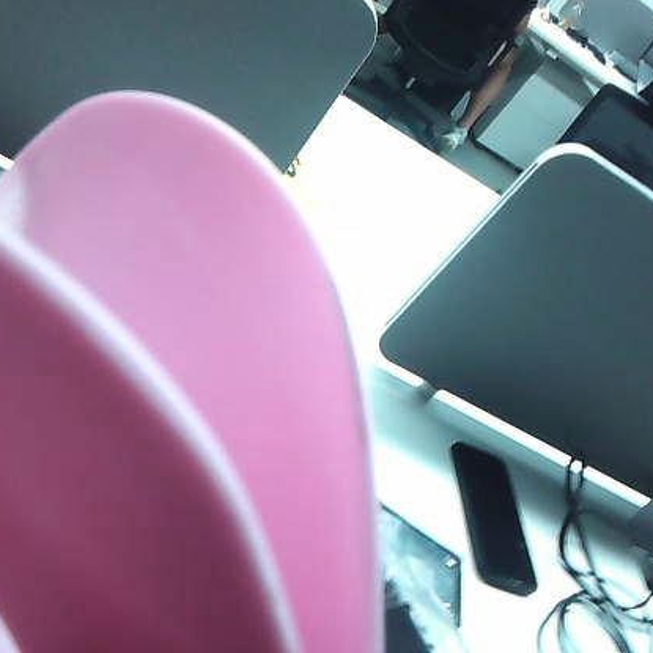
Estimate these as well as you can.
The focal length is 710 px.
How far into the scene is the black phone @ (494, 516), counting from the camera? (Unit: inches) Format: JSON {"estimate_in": 30.5}
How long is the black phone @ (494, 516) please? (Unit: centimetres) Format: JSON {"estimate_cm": 16.6}
